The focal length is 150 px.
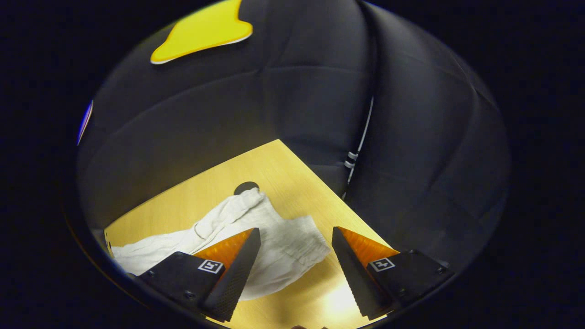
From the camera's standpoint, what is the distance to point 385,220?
1.340ft

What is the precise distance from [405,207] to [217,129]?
1.853ft

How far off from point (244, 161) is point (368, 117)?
1.191 feet

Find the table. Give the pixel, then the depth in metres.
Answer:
(274, 169), 0.320 metres

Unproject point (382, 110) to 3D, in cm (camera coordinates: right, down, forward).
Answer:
(22.6, -16.5, 29.6)

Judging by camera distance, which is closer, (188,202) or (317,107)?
(188,202)

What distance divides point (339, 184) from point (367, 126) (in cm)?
26.4

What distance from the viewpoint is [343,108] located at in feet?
1.129

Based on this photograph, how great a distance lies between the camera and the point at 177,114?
0.624 ft

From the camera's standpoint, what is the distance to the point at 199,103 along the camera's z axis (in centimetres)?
20.3

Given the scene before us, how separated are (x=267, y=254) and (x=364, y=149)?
15.55 inches

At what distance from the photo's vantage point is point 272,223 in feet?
0.694

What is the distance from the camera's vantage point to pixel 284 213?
0.774 feet

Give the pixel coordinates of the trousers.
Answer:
[293, 237]

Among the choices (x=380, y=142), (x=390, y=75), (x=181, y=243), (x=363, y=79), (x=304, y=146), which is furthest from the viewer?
(x=304, y=146)

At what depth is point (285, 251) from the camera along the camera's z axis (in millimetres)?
175

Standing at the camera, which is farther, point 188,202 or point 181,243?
point 188,202

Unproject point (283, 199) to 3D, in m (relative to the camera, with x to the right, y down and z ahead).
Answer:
(-0.018, 0.065, 0.258)

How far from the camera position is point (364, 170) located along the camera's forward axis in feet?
1.391
